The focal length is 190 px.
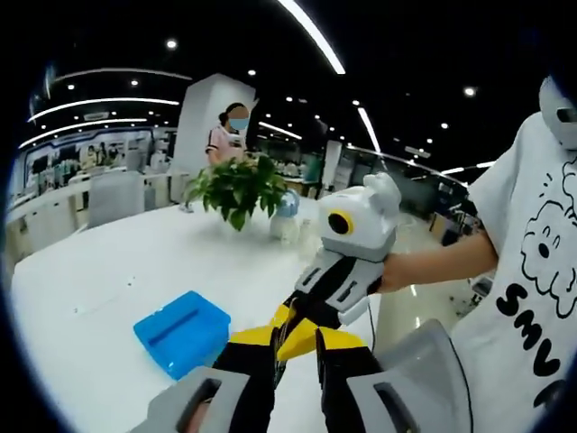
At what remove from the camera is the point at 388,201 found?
0.16 m

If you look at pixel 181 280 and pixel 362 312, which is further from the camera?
pixel 181 280

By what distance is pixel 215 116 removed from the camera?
7.444ft

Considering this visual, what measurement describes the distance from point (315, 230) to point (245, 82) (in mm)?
3206

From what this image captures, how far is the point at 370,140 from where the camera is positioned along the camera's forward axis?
4.60 m

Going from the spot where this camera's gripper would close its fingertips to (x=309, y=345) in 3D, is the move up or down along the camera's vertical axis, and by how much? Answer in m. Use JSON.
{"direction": "down", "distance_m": 0.036}

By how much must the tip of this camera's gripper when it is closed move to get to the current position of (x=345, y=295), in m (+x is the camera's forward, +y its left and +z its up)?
(0.047, -0.039, 0.002)

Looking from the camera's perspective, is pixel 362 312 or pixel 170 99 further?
pixel 170 99

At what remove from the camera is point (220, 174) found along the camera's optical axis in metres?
0.61

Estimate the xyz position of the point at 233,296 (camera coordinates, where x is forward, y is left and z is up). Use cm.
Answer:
(44.2, 16.4, -15.9)

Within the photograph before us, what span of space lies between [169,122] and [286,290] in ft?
17.68

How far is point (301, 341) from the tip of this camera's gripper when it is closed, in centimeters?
3.9

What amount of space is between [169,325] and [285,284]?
1.088ft

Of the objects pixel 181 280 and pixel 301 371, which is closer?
pixel 301 371

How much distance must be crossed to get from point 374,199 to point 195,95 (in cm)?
338.6

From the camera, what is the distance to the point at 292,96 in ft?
10.35

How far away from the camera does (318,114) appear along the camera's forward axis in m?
3.82

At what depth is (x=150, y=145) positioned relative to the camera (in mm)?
3315

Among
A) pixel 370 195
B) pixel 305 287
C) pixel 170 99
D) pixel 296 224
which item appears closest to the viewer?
pixel 370 195

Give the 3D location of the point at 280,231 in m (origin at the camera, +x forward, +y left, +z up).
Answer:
(0.798, 0.073, 0.006)

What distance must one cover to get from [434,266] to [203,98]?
3.22 meters

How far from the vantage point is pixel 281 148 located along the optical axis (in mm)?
4667

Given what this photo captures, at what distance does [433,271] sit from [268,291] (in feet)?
1.31

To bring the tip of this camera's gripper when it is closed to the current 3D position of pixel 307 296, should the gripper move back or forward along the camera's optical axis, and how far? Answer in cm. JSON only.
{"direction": "forward", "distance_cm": 5.9}

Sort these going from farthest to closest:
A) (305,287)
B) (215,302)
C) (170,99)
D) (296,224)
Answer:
(170,99) > (296,224) > (215,302) > (305,287)

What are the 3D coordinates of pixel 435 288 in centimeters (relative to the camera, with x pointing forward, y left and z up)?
(219.0, -200.5, -81.0)

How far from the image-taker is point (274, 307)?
17.31 inches
